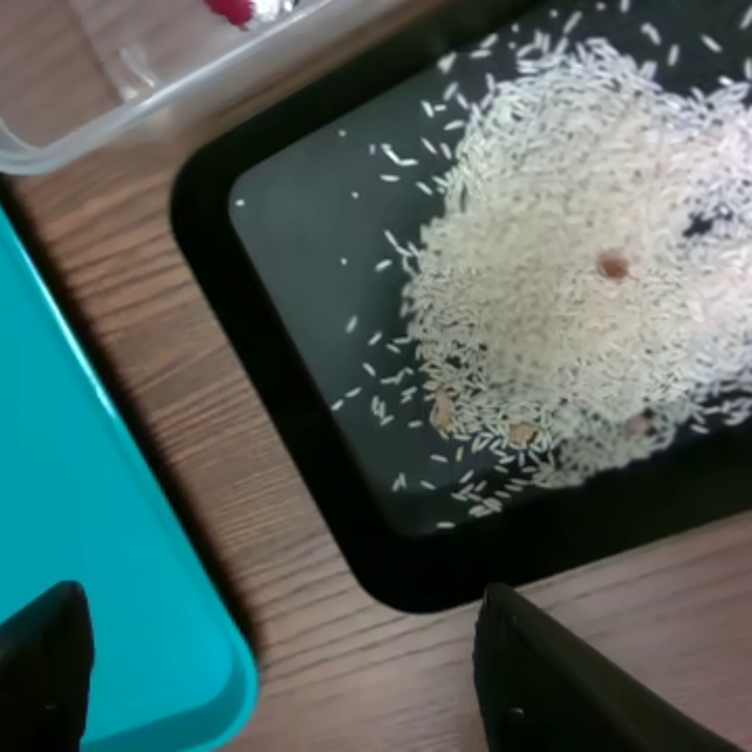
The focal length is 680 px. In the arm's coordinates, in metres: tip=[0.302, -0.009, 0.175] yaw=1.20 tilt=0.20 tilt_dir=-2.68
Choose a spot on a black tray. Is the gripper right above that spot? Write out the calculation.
Black tray: pixel (308, 251)
Going straight down, the gripper lands at: (353, 329)
Offset right in the image ≈ -0.018 m
Offset up in the image ≈ 0.030 m
Image right, in the arm's axes = (cos(yaw), sin(yaw)) = (cos(1.20), sin(1.20)) = (0.362, 0.932)
Image up, in the arm's axes = (-sin(yaw), cos(yaw)) = (-0.932, 0.362)
Move = offset right × image right + offset up × image up = -0.018 × (0.362, 0.932) + 0.030 × (-0.932, 0.362) = (-0.034, -0.006) m
Goal = tip + move = (0.302, -0.009) + (-0.034, -0.006) = (0.268, -0.015) m
Length of the move = √((-0.034)² + (-0.006)²) = 0.035 m
Lined up (within 0.02 m)? 0.035 ≥ 0.02, so no
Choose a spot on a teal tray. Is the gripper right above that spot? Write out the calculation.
Teal tray: pixel (36, 481)
Going straight down, the gripper lands at: (353, 329)
Offset right in the image ≈ -0.142 m
Offset up in the image ≈ -0.078 m
Image right, in the arm's axes = (cos(yaw), sin(yaw)) = (cos(1.20), sin(1.20)) = (0.362, 0.932)
Image up, in the arm's axes = (-sin(yaw), cos(yaw)) = (-0.932, 0.362)
Move = offset right × image right + offset up × image up = -0.142 × (0.362, 0.932) + (-0.078) × (-0.932, 0.362) = (0.021, -0.161) m
Goal = tip + move = (0.302, -0.009) + (0.021, -0.161) = (0.323, -0.170) m
Length of the move = √(0.021² + (-0.161)²) = 0.162 m
Lined up (within 0.02 m)? 0.162 ≥ 0.02, so no
